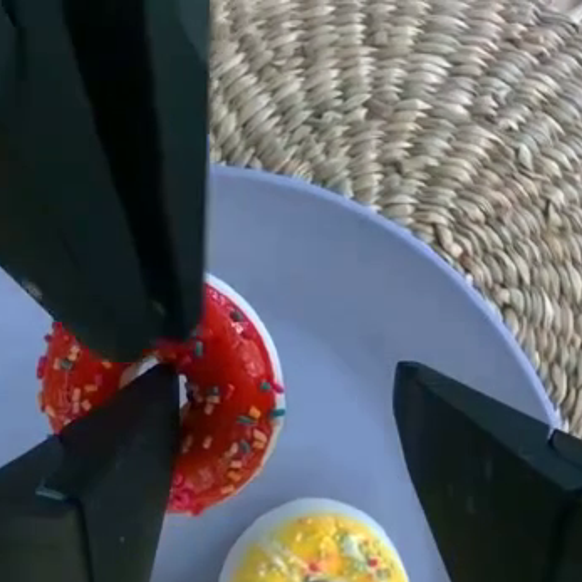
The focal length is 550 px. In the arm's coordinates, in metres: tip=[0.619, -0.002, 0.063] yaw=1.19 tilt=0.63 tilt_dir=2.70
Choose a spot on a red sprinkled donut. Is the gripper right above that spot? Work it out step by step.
Red sprinkled donut: at (223, 411)
Where the gripper would land: (299, 391)
Offset right in the picture: about -0.014 m
Offset up in the picture: about -0.005 m
Picture right, in the arm's axes = (cos(yaw), sin(yaw)) = (cos(1.19), sin(1.19)) = (0.372, 0.928)
Picture up, in the arm's axes = (-sin(yaw), cos(yaw)) = (-0.928, 0.372)
Move = offset right * picture right + offset up * picture up = -0.014 * (0.372, 0.928) + (-0.005) * (-0.928, 0.372) = (-0.001, -0.015) m
Target = tip + move = (0.619, -0.002) + (-0.001, -0.015) = (0.618, -0.017) m
Length of the move = sqrt((-0.001)^2 + (-0.015)^2) = 0.015 m
Lined up (within 0.02 m)? 0.015 < 0.02, so yes
